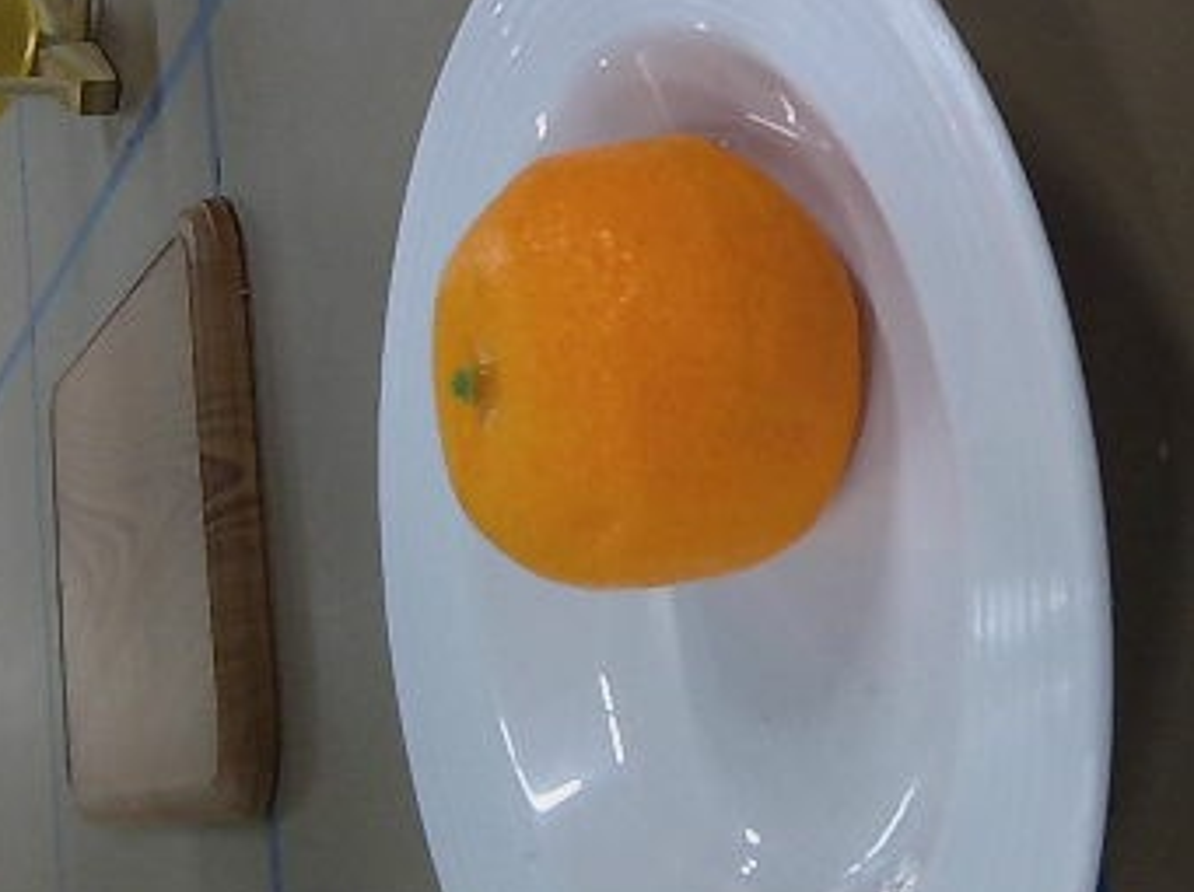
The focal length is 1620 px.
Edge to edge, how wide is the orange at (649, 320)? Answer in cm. It measures about 6.7 centimetres.
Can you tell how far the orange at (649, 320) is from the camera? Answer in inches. Approximately 9.2 inches.
